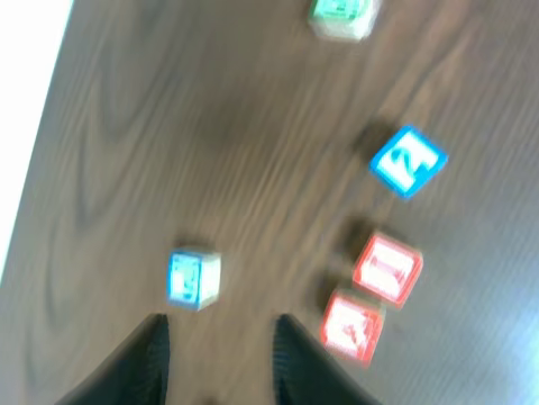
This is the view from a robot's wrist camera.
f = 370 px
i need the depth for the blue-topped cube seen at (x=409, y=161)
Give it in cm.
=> approximately 20.5 centimetres
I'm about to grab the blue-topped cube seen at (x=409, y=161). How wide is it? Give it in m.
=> approximately 0.031 metres
